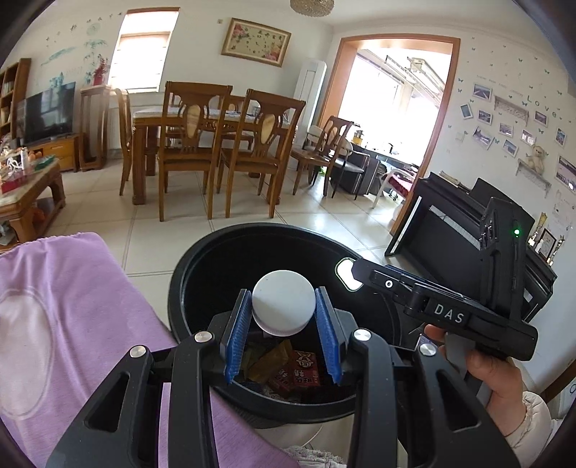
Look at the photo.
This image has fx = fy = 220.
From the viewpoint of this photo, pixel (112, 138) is 2.23 m away.
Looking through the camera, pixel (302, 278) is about 0.13 m away.
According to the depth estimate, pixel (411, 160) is 3.89 m from the camera.
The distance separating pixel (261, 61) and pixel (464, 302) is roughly 3.79 m.
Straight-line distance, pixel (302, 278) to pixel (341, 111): 4.22 m.
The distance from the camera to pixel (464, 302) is 0.11 m.
